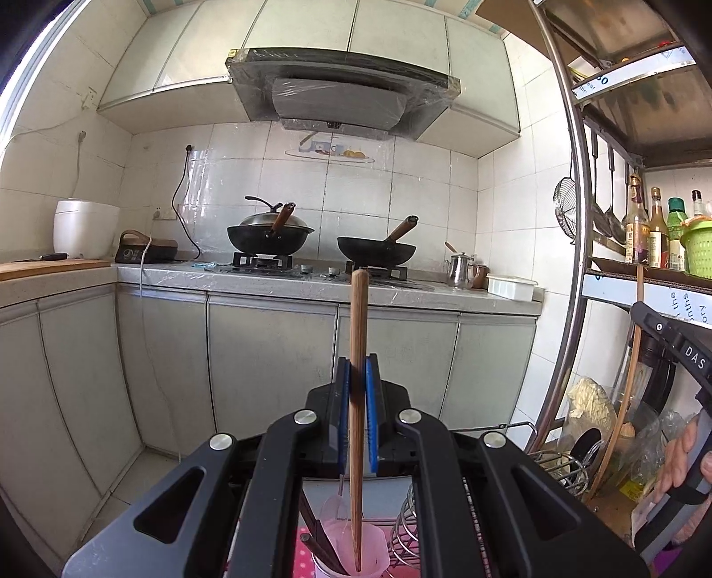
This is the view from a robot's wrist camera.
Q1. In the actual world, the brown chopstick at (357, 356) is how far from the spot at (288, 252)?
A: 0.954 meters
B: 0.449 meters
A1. A

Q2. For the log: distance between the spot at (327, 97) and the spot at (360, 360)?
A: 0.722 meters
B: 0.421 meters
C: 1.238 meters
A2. C

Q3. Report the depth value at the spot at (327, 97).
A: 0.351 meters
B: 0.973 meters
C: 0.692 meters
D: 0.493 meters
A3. B

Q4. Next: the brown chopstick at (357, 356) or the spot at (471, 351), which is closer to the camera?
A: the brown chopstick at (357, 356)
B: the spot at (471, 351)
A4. A

